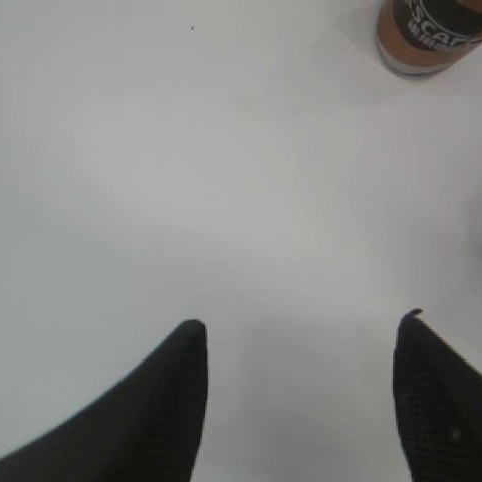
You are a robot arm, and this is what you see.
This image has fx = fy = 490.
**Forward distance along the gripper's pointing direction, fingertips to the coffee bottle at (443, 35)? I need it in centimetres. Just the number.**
17.2

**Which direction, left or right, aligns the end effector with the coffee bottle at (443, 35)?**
right

